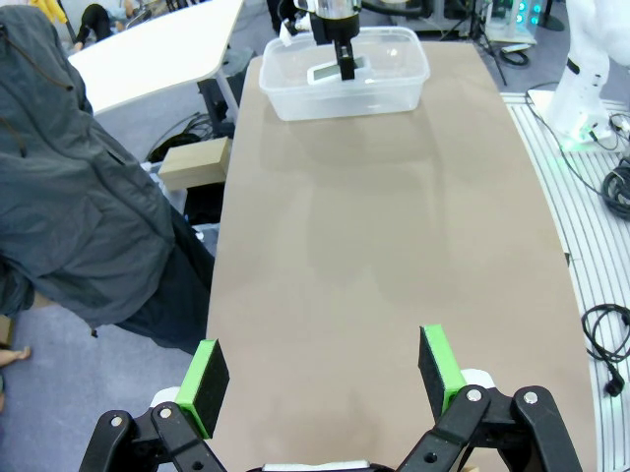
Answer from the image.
Q1. If you stretched a string from the spot at column 348, row 36 straight to the spot at column 619, row 141, how long would it be?
A1. Somewhere around 33.0 inches.

Q2. i need the depth for the spot at column 126, row 142
A2. 87.6 inches.

Q3. How far does the spot at column 348, row 36 lie from the point of view of this shot?
A3. I'd say 23.3 inches.

Q4. Measure the spot at column 126, row 142 to the spot at column 530, row 297, straight line.
A4. Roughly 100.5 inches.

Q5. is the spot at column 309, row 99 nearer to camera compared to the spot at column 18, row 357
A5. Yes.

Q6. Need depth of the spot at column 414, row 65 from the camera.
A6. About 25.9 inches from the camera.

Q7. Who is nearer to the camera, the spot at column 619, row 141 or the spot at column 530, row 297?
A7. Pretty sure it's the spot at column 530, row 297.

